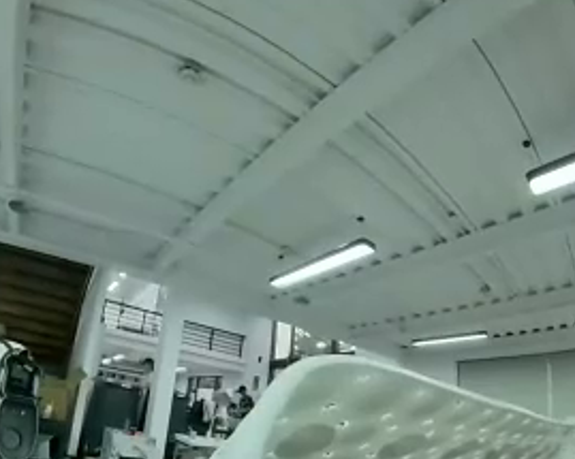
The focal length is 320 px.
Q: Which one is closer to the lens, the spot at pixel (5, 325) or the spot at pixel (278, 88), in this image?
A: The spot at pixel (278, 88).
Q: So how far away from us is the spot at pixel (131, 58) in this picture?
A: 5.3ft.
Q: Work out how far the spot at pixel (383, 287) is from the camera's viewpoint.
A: 13.6ft.
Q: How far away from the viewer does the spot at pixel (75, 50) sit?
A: 4.9ft.
